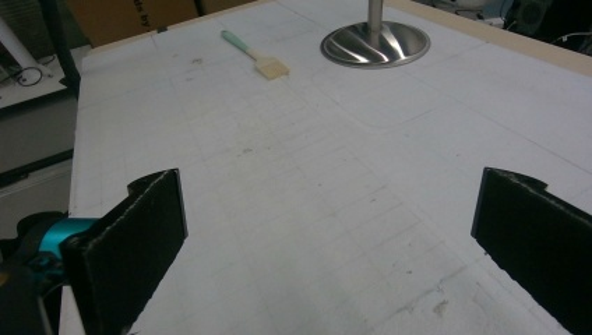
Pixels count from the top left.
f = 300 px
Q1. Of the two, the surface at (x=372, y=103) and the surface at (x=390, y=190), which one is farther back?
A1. The surface at (x=372, y=103).

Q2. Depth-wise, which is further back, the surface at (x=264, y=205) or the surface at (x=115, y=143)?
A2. The surface at (x=115, y=143).

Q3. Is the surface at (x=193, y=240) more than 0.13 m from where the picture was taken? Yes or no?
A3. Yes.

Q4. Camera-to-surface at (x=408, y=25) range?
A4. ~0.434 m.

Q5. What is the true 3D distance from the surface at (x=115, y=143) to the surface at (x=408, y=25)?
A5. ~0.412 m.

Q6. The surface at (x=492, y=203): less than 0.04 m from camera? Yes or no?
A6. No.

